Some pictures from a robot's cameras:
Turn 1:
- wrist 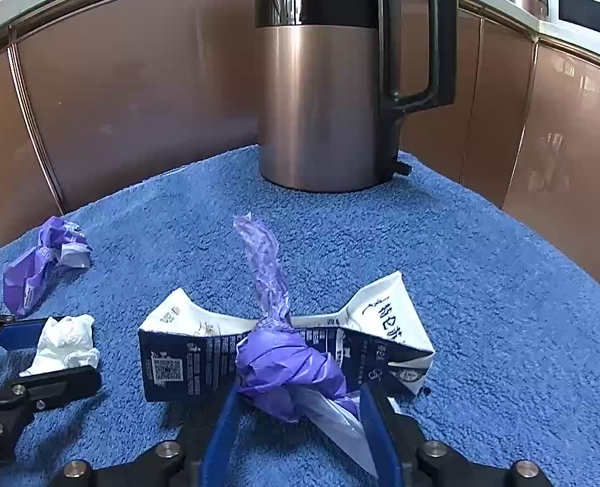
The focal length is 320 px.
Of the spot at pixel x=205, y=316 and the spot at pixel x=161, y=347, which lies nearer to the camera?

The spot at pixel x=161, y=347

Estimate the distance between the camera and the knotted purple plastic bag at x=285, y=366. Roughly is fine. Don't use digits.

Ten centimetres

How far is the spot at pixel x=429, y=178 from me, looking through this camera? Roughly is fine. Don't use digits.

Thirty-three centimetres

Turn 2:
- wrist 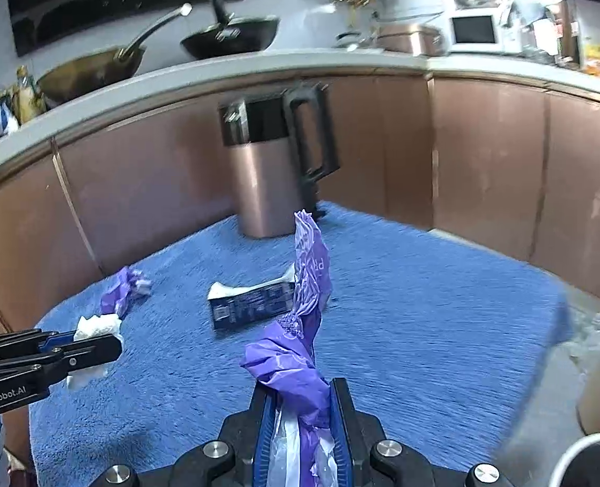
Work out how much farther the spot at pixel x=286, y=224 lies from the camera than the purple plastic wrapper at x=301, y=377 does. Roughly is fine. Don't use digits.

Forty-four centimetres

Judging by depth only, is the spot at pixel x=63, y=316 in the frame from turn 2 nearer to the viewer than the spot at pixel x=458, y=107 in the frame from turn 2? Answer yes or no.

Yes

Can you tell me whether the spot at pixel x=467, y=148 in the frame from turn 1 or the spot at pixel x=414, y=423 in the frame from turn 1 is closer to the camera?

The spot at pixel x=414, y=423 in the frame from turn 1

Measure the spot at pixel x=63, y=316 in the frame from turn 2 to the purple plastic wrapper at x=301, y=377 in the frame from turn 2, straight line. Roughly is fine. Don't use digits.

Fifty-two centimetres

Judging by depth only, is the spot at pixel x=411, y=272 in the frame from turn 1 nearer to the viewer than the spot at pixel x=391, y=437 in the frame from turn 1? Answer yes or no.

No

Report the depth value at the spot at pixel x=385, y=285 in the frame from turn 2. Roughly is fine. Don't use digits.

Thirty-seven centimetres

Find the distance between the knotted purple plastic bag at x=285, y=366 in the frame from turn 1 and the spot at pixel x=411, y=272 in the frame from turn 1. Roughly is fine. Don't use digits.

Thirteen centimetres

